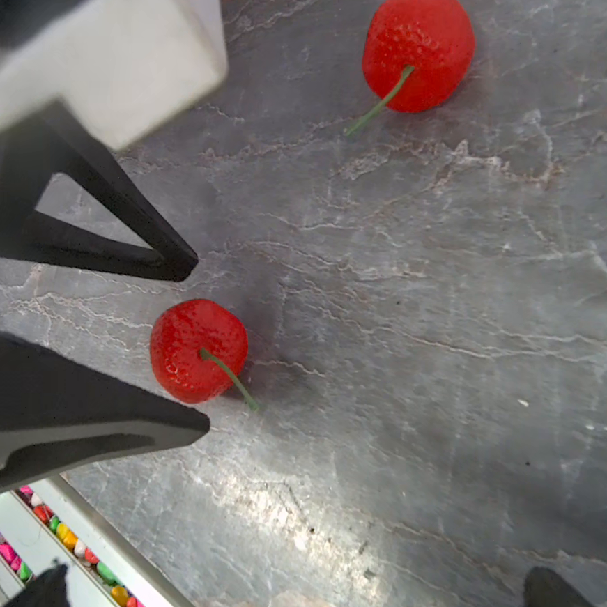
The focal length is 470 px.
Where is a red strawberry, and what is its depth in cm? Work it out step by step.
Position in the image: (198, 341)
Opposite edges: (152, 366), (248, 350)
Size in the image = √((248 − 152)² + (366 − 350)²) = 97 px
Real size ≈ 3.8 cm
Distance = focal length × real size / size in the image = 470 × 3.8 / 97 = 18.4 cm
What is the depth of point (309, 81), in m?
0.22
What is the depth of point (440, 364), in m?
0.17
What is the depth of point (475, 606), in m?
0.15
